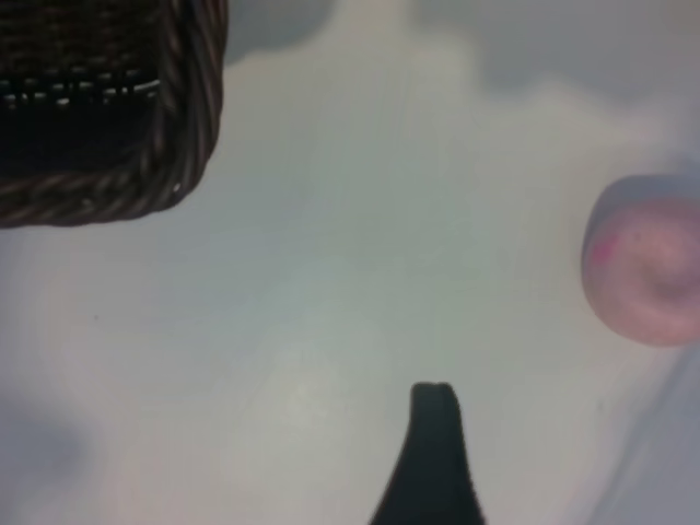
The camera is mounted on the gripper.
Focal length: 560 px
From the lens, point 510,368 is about 227 mm away.
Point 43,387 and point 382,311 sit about 148 mm from each other.
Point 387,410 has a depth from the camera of 231 mm.
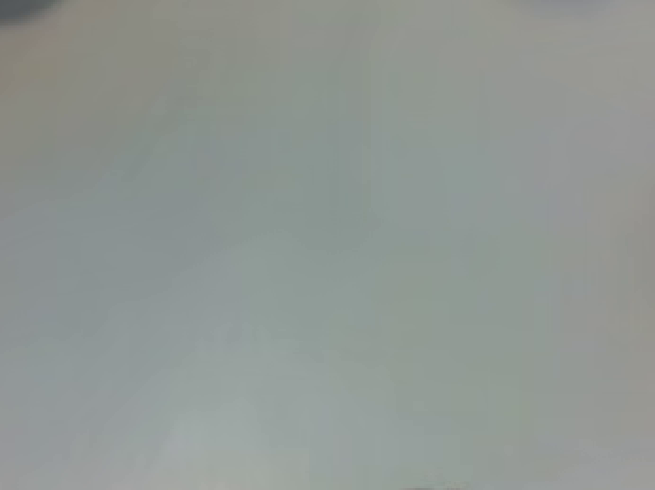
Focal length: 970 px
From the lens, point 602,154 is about 227 mm away.
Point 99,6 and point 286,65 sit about 47 mm from each other.
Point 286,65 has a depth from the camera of 229 mm.
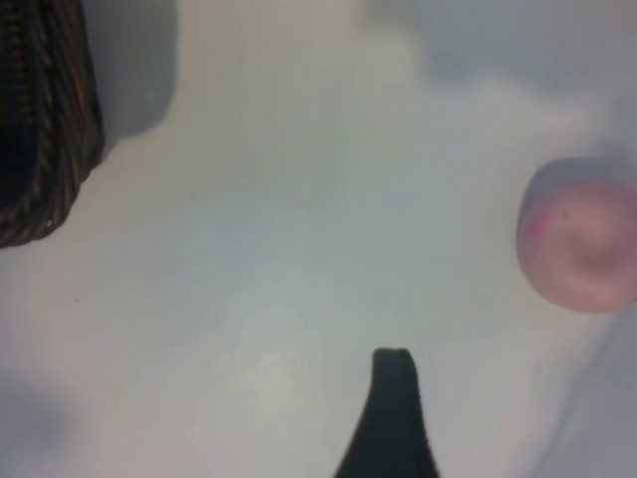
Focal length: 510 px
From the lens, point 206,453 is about 236 mm away.
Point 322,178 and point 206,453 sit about 137 mm from each other.
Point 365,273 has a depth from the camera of 229 mm.
